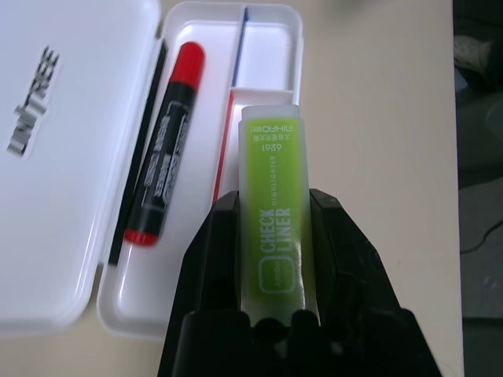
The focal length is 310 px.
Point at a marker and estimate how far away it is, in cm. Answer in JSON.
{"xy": [159, 169], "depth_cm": 16.4}
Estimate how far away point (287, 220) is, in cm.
10.6
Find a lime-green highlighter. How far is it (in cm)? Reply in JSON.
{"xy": [275, 216], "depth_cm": 10.6}
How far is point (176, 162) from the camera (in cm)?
17.1
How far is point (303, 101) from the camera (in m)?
0.189
